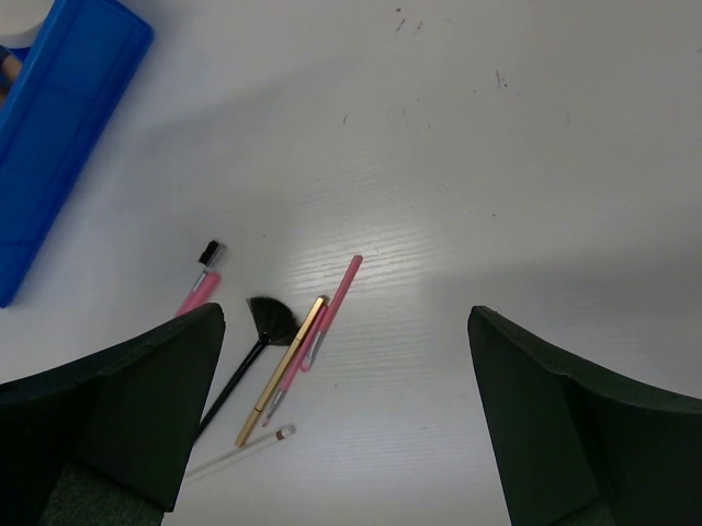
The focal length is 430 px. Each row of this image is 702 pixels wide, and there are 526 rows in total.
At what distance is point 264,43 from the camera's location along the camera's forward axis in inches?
14.04

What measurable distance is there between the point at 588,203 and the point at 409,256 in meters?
0.126

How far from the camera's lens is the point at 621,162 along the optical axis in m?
0.277

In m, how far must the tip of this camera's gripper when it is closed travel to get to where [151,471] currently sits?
0.072

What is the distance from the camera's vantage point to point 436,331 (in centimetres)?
31.7

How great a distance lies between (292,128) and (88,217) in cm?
23.3

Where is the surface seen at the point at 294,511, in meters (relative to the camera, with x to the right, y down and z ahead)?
(-0.056, 0.211, 0.357)

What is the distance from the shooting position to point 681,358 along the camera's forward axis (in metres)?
0.269

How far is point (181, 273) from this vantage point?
0.387 meters

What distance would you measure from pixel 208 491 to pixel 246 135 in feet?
1.040

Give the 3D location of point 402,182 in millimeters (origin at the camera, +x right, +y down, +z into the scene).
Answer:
(31, -58, 323)

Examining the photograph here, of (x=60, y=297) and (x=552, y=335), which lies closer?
(x=552, y=335)

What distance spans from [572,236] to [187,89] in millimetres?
340

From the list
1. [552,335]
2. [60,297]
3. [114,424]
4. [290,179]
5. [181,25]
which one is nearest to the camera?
[114,424]

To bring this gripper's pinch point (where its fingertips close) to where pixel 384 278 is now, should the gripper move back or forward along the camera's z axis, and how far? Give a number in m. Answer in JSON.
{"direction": "forward", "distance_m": 0.179}

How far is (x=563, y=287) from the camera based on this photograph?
11.40 inches

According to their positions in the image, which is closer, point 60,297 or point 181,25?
point 181,25

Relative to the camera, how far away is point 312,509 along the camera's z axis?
35.2cm

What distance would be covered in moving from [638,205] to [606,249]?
3.4 cm

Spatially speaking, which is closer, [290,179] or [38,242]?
[290,179]

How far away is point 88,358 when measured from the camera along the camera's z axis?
0.095m

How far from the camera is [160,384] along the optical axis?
0.106 meters

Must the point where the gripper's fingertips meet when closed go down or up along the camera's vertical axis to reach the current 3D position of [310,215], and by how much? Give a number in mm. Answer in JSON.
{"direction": "up", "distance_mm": 55}

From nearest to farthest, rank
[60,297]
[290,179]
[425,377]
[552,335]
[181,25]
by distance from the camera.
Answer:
1. [552,335]
2. [425,377]
3. [290,179]
4. [181,25]
5. [60,297]

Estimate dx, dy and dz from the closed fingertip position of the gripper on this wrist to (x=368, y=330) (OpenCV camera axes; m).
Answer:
(0.011, 0.035, 0.184)

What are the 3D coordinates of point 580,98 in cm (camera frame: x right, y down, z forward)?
(14.7, -10.8, 28.4)

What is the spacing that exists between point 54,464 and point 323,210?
11.14 inches
